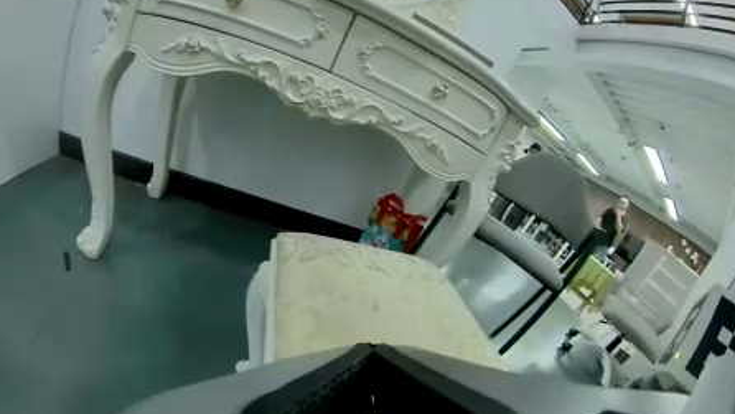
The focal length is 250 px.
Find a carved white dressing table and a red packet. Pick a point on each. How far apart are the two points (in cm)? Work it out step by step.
Carved white dressing table: at (320, 53), depth ≈ 39.7 cm
Red packet: at (399, 226), depth ≈ 86.2 cm
Difference across the image ≈ 37.5 cm
Depth difference = 86.2 - 39.7 = 46.5 cm
Total distance = √(difference across the image² + depth difference²) = √(37.5² + 46.5²) = 59.7 cm
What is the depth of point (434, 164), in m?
0.522
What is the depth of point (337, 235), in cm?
107.8
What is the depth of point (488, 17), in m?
0.711
